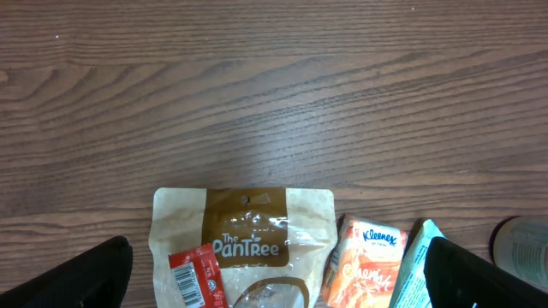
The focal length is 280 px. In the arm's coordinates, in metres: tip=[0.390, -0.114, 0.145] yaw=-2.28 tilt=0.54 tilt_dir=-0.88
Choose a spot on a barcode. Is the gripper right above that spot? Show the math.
Barcode: at (189, 287)
Where the gripper would land: (256, 207)
Offset right in the picture ≈ -0.050 m
Offset up in the picture ≈ -0.056 m
Picture right, in the arm's axes = (cos(yaw), sin(yaw)) = (cos(-2.28), sin(-2.28)) = (-0.651, -0.759)
Picture up, in the arm's axes = (-sin(yaw), cos(yaw)) = (0.759, -0.651)
Move = offset right × picture right + offset up × picture up = -0.050 × (-0.651, -0.759) + (-0.056) × (0.759, -0.651) = (-0.010, 0.074) m
Goal = tip + move = (0.390, -0.114) + (-0.010, 0.074) = (0.380, -0.040) m
Distance to move = √((-0.010)² + 0.074²) = 0.075 m
Lined up (within 0.02 m)? 0.075 ≥ 0.02, so no
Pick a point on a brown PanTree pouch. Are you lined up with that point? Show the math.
Brown PanTree pouch: at (244, 231)
Where the gripper would land: (256, 207)
Offset right in the picture ≈ -0.010 m
Offset up in the picture ≈ -0.019 m
Picture right, in the arm's axes = (cos(yaw), sin(yaw)) = (cos(-2.28), sin(-2.28)) = (-0.651, -0.759)
Picture up, in the arm's axes = (-sin(yaw), cos(yaw)) = (0.759, -0.651)
Move = offset right × picture right + offset up × picture up = -0.010 × (-0.651, -0.759) + (-0.019) × (0.759, -0.651) = (-0.008, 0.020) m
Goal = tip + move = (0.390, -0.114) + (-0.008, 0.020) = (0.382, -0.094) m
Distance to move = √((-0.008)² + 0.020²) = 0.022 m
Lined up (within 0.02 m)? 0.022 ≥ 0.02, so no
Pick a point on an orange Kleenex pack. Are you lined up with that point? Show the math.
Orange Kleenex pack: at (364, 265)
Where the gripper would land: (256, 207)
Offset right in the picture ≈ 0.087 m
Offset up in the picture ≈ -0.046 m
Picture right, in the arm's axes = (cos(yaw), sin(yaw)) = (cos(-2.28), sin(-2.28)) = (-0.651, -0.759)
Picture up, in the arm's axes = (-sin(yaw), cos(yaw)) = (0.759, -0.651)
Move = offset right × picture right + offset up × picture up = 0.087 × (-0.651, -0.759) + (-0.046) × (0.759, -0.651) = (-0.092, -0.036) m
Goal = tip + move = (0.390, -0.114) + (-0.092, -0.036) = (0.298, -0.150) m
Distance to move = √((-0.092)² + (-0.036)²) = 0.099 m
Lined up (within 0.02 m)? 0.099 ≥ 0.02, so no
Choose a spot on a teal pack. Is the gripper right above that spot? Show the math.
Teal pack: at (418, 269)
Where the gripper would land: (256, 207)
Offset right in the picture ≈ 0.048 m
Offset up in the picture ≈ -0.005 m
Picture right, in the arm's axes = (cos(yaw), sin(yaw)) = (cos(-2.28), sin(-2.28)) = (-0.651, -0.759)
Picture up, in the arm's axes = (-sin(yaw), cos(yaw)) = (0.759, -0.651)
Move = offset right × picture right + offset up × picture up = 0.048 × (-0.651, -0.759) + (-0.005) × (0.759, -0.651) = (-0.035, -0.033) m
Goal = tip + move = (0.390, -0.114) + (-0.035, -0.033) = (0.355, -0.147) m
Distance to move = √((-0.035)² + (-0.033)²) = 0.048 m
Lined up (within 0.02 m)? 0.048 ≥ 0.02, so no
